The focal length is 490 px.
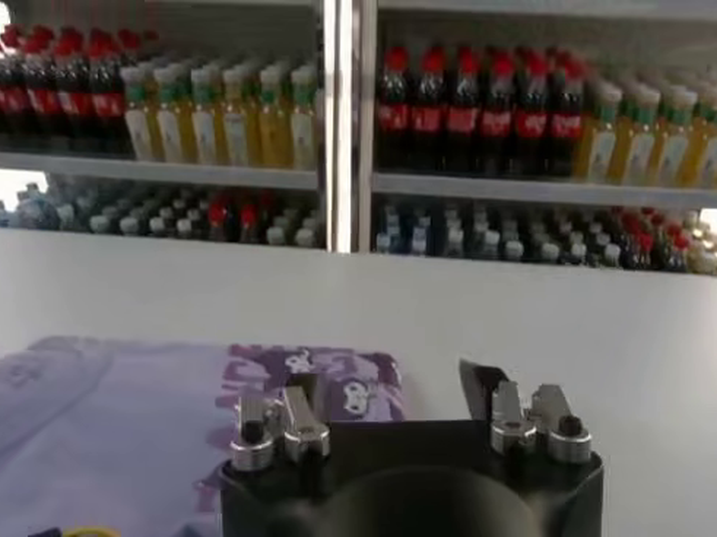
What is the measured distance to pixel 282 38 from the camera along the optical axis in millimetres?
1287

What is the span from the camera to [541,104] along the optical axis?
0.953 m

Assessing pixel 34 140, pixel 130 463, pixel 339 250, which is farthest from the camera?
pixel 34 140

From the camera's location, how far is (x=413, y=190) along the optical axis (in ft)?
3.405

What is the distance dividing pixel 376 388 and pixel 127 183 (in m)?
1.288

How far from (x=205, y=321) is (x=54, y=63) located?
93.9 cm

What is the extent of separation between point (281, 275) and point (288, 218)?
0.743 metres

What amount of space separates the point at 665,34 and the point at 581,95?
46.8 cm

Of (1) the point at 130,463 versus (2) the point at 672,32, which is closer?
(1) the point at 130,463

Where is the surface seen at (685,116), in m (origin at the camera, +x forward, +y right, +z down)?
(0.920, 0.647, -0.302)

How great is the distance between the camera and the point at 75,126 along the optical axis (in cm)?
109.2

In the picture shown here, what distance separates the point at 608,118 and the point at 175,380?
94.6 centimetres

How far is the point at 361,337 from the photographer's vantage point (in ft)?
1.338

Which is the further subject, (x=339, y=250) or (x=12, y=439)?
(x=339, y=250)

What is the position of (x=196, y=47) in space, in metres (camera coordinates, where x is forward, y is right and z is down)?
(1.306, -0.427, -0.585)

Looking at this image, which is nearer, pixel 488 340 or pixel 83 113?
pixel 488 340

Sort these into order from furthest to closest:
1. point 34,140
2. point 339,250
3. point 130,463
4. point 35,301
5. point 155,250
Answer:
point 34,140, point 339,250, point 155,250, point 35,301, point 130,463

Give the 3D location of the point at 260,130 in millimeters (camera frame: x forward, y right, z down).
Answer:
(1055, -209, -296)

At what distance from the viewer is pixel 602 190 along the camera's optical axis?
0.979 meters

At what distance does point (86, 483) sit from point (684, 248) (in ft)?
3.757

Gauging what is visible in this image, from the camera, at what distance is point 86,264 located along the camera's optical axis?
0.515m

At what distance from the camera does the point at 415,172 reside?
1042 millimetres

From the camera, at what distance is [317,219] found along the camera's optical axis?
1223 mm
